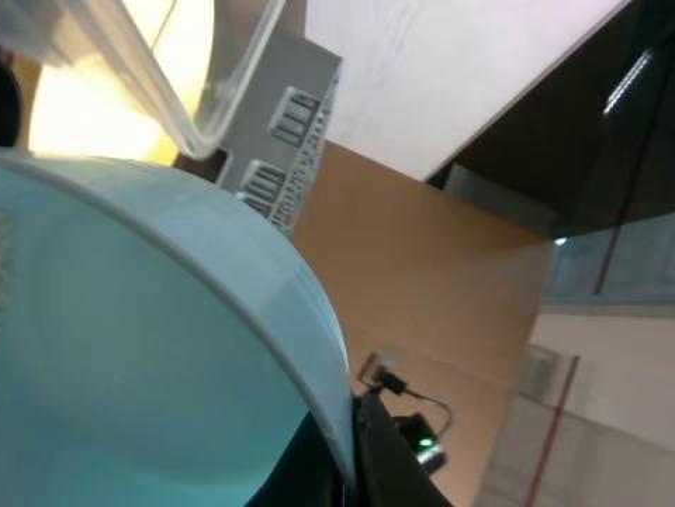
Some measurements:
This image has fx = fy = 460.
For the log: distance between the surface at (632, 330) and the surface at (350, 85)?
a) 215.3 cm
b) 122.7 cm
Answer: a) 215.3 cm
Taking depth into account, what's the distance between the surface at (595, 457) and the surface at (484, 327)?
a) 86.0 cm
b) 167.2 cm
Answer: b) 167.2 cm
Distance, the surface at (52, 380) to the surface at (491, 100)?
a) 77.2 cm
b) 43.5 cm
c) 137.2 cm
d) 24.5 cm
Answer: a) 77.2 cm
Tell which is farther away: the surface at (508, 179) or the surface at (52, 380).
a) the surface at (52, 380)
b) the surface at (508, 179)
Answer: b) the surface at (508, 179)
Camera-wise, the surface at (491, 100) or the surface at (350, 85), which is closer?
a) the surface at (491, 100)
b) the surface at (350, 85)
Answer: a) the surface at (491, 100)
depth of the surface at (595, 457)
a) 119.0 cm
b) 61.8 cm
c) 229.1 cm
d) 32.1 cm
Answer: c) 229.1 cm
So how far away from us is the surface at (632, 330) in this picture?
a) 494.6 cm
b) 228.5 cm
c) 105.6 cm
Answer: b) 228.5 cm
